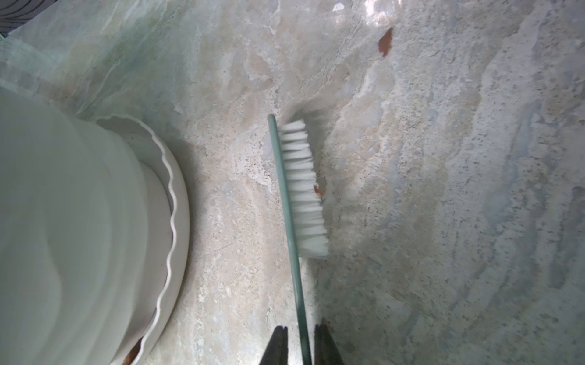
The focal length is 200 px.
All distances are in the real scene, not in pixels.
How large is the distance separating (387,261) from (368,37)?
0.116m

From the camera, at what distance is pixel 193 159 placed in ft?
0.505

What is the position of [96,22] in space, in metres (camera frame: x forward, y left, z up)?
(0.203, 0.197, 0.147)

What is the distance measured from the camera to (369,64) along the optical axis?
0.117m

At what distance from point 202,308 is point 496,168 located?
182 millimetres

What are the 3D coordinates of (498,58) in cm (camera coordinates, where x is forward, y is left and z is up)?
(9.7, -9.7, 5.4)

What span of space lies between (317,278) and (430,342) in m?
0.057

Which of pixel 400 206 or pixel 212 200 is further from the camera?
pixel 212 200

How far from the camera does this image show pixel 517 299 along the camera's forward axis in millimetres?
87

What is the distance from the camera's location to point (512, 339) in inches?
3.41

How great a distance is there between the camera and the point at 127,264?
109mm

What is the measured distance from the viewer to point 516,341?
0.282 ft

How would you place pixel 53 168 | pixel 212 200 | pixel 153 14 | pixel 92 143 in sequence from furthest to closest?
pixel 153 14, pixel 212 200, pixel 92 143, pixel 53 168

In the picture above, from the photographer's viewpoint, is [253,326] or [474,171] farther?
[253,326]

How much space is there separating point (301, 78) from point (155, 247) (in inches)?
5.37

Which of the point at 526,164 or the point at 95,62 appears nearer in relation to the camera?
the point at 526,164

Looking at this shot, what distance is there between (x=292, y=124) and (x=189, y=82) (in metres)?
0.104

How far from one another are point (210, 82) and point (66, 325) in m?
0.147

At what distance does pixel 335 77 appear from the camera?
0.403ft

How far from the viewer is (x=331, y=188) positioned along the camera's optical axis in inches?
4.60

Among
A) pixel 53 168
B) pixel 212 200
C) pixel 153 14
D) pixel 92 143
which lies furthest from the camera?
pixel 153 14

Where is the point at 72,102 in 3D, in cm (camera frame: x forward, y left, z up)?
(20.7, 22.6, 7.4)

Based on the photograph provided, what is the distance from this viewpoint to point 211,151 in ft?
0.490
